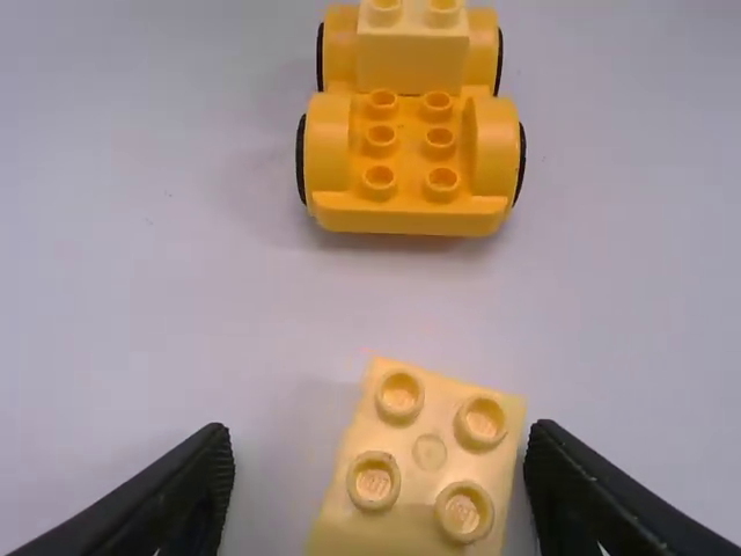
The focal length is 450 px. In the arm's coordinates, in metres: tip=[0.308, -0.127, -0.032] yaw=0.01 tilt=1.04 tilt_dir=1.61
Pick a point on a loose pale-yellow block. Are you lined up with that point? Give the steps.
Loose pale-yellow block: at (428, 452)
Spot straight below the gripper: (382, 446)
Offset right in the picture ≈ 0.009 m
Offset up in the picture ≈ -0.004 m
Picture right, in the arm's axes = (cos(yaw), sin(yaw)) = (cos(0.01), sin(0.01)) = (1.000, 0.010)
Picture up, in the arm's axes = (-sin(yaw), cos(yaw)) = (-0.010, 1.000)
Move = offset right * picture right + offset up * picture up = 0.009 * (1.000, 0.010) + (-0.004) * (-0.010, 1.000) = (0.009, -0.004) m
Target = tip + move = (0.308, -0.127) + (0.009, -0.004) = (0.317, -0.131) m
Distance to move = sqrt(0.009^2 + (-0.004)^2) = 0.010 m
Lined up (within 0.02 m)? 0.010 < 0.02, so yes
